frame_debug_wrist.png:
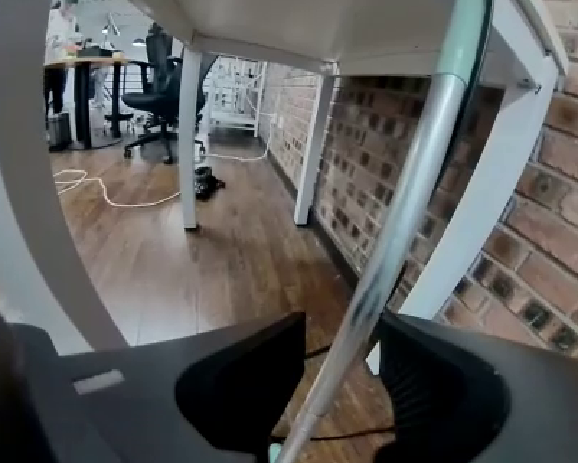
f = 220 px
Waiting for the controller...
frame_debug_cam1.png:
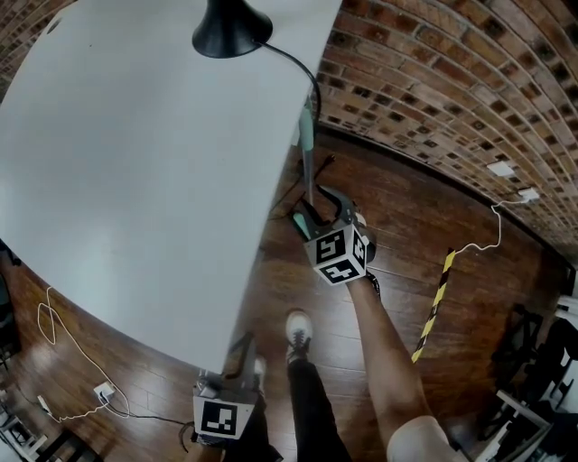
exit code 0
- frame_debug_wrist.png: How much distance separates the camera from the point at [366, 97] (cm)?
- 58.8cm from the camera.
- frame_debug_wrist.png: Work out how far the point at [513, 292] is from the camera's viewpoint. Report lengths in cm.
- Approximately 24.1cm.
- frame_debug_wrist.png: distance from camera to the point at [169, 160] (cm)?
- It's roughly 151.2cm from the lens.
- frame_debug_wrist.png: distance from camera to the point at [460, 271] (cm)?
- 29.5cm.
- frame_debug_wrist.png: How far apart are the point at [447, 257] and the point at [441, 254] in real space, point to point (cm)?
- Roughly 1.1cm.
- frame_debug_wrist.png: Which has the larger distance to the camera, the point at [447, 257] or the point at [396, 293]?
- The point at [396, 293] is further.
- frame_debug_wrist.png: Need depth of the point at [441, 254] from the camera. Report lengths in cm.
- About 30.1cm from the camera.
